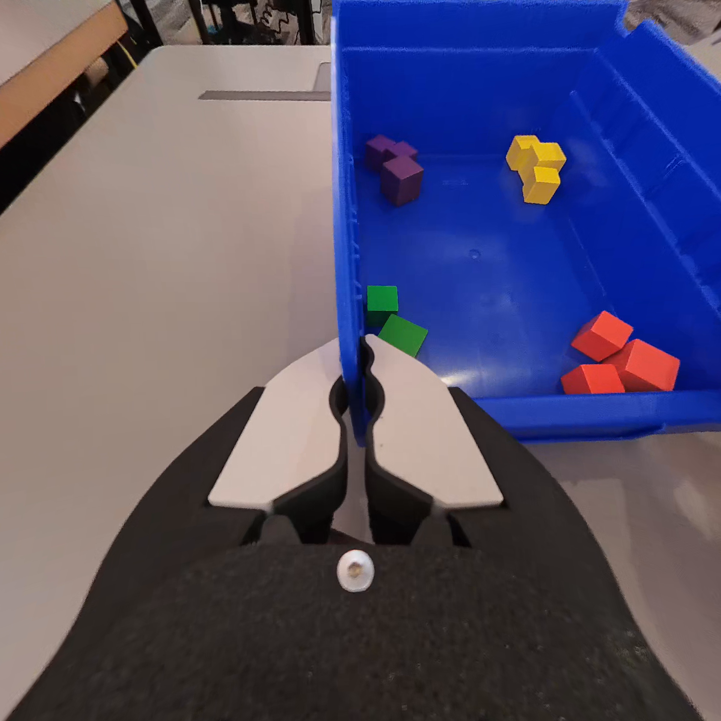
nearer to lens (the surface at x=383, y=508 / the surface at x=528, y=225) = The surface at x=383, y=508.
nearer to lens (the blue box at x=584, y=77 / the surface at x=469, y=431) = The surface at x=469, y=431.
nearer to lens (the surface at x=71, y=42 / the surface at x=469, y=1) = The surface at x=469, y=1.
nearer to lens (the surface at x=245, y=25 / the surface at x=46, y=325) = The surface at x=46, y=325.
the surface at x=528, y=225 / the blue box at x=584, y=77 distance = 117 mm.
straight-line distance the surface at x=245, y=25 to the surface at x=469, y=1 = 2776 mm.
